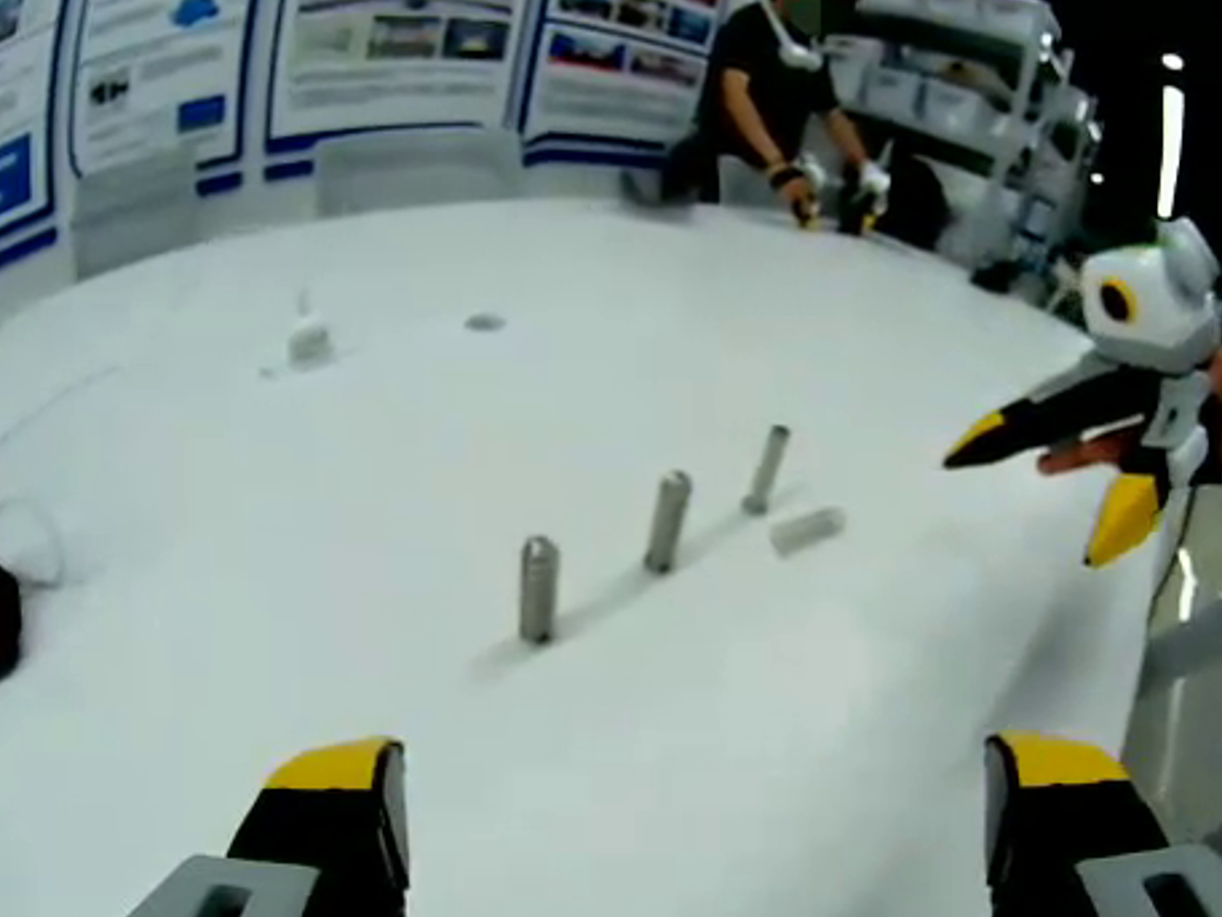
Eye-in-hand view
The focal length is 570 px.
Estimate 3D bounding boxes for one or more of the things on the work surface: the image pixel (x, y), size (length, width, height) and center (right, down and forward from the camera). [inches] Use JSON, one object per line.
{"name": "silver metal cylinder", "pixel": [538, 554], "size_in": [0.6, 0.3, 2.2], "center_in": [-1.2, 2.2, 8.9]}

